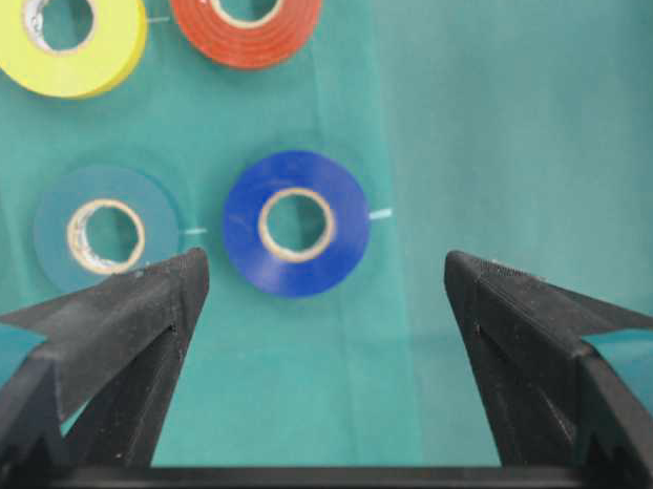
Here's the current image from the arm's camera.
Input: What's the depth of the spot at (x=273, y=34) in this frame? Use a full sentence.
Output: The distance from the camera to the spot at (x=273, y=34) is 329 mm.
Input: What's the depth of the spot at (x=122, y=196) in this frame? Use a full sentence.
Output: The distance from the camera to the spot at (x=122, y=196) is 334 mm.
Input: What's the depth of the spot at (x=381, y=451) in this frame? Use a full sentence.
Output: The distance from the camera to the spot at (x=381, y=451) is 380 mm.
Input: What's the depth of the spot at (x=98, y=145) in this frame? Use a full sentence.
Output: The distance from the camera to the spot at (x=98, y=145) is 348 mm.
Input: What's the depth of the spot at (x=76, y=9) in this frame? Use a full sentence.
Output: The distance from the camera to the spot at (x=76, y=9) is 339 mm.
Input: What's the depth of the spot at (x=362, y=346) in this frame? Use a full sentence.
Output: The distance from the camera to the spot at (x=362, y=346) is 371 mm.
